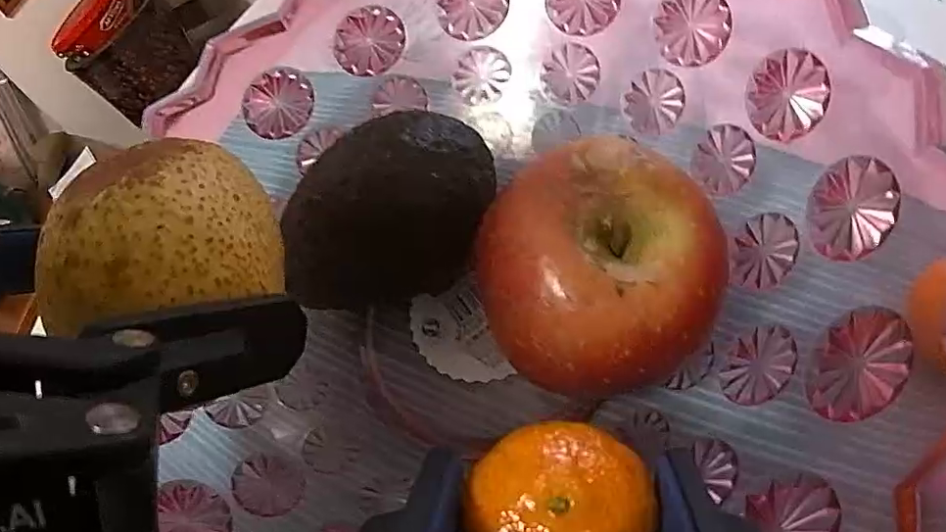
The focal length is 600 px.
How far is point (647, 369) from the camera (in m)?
0.135
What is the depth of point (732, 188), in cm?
17.5
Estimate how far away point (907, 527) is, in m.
0.090
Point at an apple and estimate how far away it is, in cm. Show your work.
Position in the image: (601, 260)
Edge pixels: (509, 360), (691, 179)
Apparent size = sqrt((691 - 509)**2 + (360 - 179)**2) = 257 px
Physical size ~ 6.2 cm
Distance from the camera = focal length * physical size / apparent size = 600 * 6.2 / 257 = 14.5 cm
